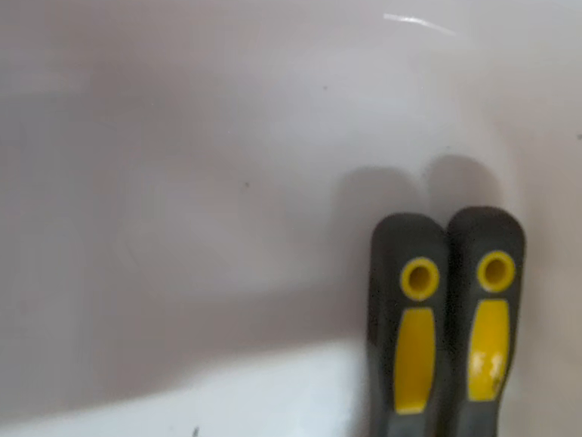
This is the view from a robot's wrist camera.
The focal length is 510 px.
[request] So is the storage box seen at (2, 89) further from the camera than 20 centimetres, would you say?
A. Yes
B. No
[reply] B
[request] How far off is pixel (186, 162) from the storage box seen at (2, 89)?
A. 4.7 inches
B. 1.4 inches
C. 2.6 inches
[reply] B
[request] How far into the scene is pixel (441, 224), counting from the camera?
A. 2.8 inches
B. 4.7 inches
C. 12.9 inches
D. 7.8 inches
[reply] B
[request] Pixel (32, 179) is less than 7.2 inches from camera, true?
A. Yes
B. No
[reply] A
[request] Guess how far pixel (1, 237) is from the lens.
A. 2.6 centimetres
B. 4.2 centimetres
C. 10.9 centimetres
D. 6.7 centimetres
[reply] C
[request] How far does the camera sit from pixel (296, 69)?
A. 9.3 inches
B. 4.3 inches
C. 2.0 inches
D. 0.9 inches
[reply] B
